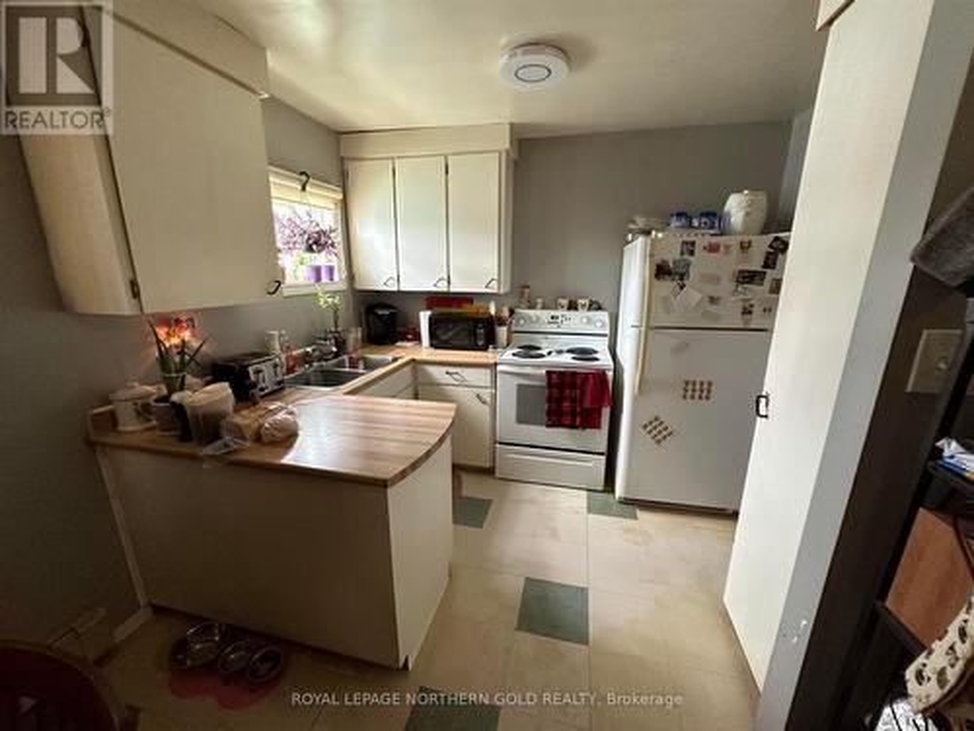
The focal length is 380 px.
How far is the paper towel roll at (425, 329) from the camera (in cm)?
283.6
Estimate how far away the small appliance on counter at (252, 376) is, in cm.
177.0
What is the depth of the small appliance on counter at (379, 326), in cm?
300.8
